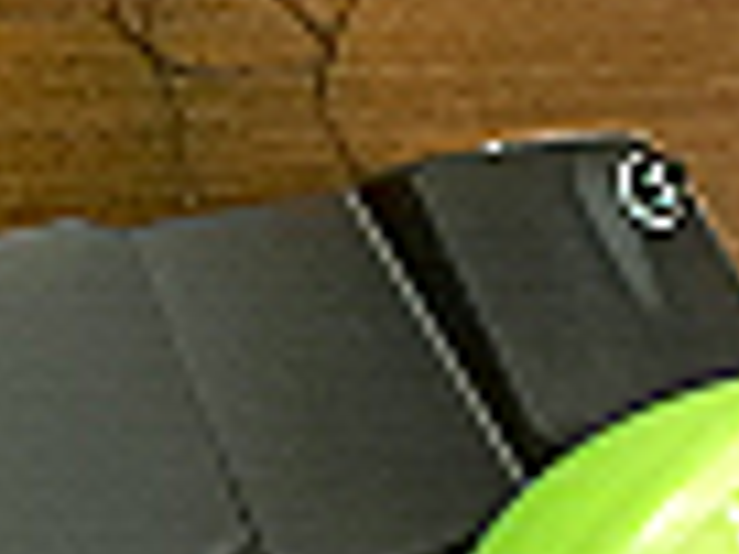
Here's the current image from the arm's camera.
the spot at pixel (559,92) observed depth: 102.0 cm
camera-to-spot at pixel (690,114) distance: 107.6 cm
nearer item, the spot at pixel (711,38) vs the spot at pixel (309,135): the spot at pixel (309,135)
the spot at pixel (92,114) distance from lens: 83.9 cm
